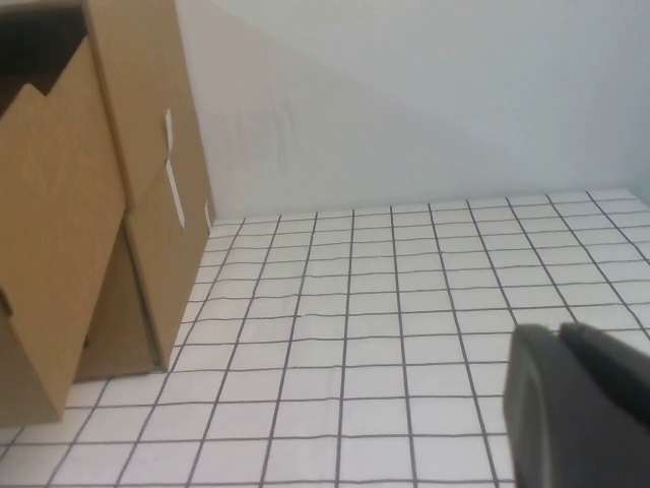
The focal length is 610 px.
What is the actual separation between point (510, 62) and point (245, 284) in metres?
0.397

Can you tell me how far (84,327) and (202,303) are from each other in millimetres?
276

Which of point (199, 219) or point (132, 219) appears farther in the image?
point (199, 219)

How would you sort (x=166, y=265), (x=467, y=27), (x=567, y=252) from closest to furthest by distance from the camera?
(x=166, y=265) < (x=567, y=252) < (x=467, y=27)

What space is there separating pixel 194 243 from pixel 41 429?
268mm

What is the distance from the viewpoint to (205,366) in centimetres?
51.7

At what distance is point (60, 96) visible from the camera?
0.344 m

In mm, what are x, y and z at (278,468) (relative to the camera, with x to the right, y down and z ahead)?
(-25, 142, 403)

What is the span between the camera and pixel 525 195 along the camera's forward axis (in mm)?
789

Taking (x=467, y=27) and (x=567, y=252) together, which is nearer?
(x=567, y=252)

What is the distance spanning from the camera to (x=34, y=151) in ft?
0.979

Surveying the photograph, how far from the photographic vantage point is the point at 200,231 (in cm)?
72.0

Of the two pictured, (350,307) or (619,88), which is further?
(619,88)

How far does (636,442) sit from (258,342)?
1.614ft

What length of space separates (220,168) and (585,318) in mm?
472

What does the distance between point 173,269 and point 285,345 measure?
5.13 inches

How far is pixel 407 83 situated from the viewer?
0.731 meters

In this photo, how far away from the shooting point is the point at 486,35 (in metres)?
0.701

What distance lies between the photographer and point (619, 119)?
0.741 meters

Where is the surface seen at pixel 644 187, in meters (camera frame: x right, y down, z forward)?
(0.411, -0.080, 0.778)

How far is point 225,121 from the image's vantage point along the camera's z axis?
2.500ft

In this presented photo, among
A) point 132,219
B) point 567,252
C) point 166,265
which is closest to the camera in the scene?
point 132,219

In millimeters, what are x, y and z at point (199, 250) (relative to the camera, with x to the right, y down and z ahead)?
(-135, -1, 704)
